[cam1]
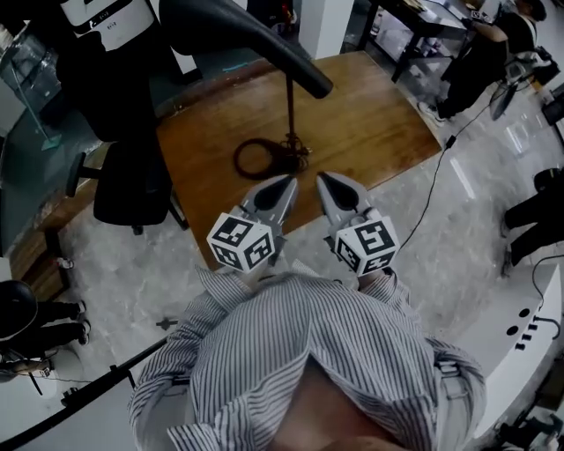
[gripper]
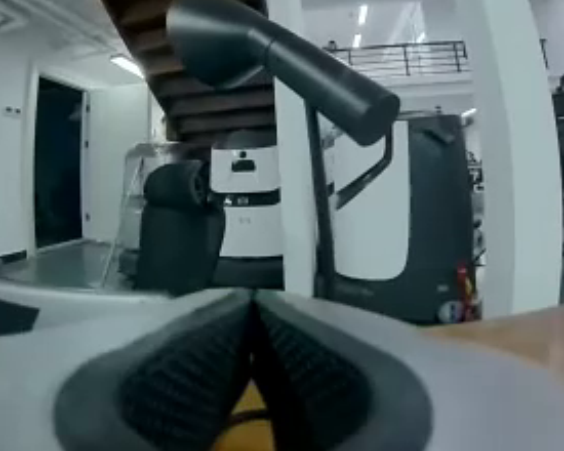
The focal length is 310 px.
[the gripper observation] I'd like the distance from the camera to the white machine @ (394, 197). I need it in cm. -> 146 centimetres
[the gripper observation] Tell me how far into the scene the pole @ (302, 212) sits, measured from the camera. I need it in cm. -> 133 centimetres
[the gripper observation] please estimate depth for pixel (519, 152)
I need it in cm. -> 93 centimetres
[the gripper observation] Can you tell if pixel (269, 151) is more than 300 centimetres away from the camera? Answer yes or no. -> no
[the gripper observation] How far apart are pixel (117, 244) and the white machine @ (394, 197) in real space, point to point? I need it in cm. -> 201 centimetres
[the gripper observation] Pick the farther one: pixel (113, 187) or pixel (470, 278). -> pixel (113, 187)
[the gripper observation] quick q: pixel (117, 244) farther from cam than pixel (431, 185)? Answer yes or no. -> yes
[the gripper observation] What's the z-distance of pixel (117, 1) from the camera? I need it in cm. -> 176 centimetres
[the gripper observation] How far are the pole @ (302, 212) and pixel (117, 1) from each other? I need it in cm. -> 216 centimetres
